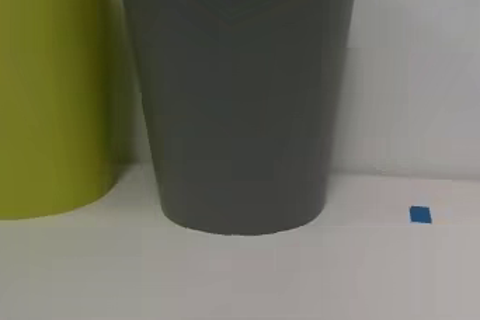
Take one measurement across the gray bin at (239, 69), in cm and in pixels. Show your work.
Physical size ≈ 16.1 cm
Edges: (141, 84), (340, 84)
Size in the image = 340 - 141 = 199 px
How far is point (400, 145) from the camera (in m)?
0.604
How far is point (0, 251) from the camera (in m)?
0.432
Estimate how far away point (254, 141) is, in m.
0.426
